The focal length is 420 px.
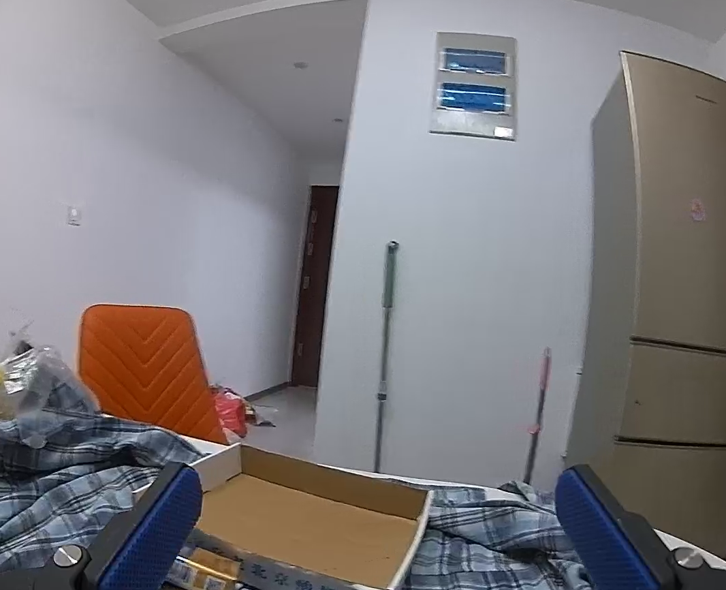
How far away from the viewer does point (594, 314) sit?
1.234 m

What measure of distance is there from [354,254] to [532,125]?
856mm

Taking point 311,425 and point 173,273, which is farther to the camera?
point 311,425

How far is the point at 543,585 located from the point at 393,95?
5.486 ft

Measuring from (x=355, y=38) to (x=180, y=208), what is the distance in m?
1.491

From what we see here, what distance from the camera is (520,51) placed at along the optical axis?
1446 mm

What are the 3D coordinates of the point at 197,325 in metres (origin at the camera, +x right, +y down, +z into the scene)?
(-1.169, 0.197, 2.786)

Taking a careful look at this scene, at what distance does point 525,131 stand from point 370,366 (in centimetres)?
107.7

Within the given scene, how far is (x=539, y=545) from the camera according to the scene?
0.304 meters

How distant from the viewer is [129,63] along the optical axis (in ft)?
5.804

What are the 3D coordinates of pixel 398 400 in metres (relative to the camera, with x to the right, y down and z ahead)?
(0.127, 0.381, 1.483)

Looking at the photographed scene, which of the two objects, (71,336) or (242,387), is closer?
(71,336)

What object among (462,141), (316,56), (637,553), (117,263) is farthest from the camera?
(316,56)

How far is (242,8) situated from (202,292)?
1900 mm

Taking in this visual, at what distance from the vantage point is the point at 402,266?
1516mm

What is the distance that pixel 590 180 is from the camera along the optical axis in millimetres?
1358

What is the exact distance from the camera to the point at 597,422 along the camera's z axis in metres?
1.032

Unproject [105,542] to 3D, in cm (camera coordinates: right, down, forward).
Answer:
(-5.5, 5.0, 6.4)

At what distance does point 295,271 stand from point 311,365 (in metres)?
1.009

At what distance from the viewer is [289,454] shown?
249.3 cm

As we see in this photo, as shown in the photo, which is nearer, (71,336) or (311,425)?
(71,336)

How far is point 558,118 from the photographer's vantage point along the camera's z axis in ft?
4.590

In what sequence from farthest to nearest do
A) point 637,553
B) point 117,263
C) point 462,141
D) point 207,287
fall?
point 207,287 → point 117,263 → point 462,141 → point 637,553
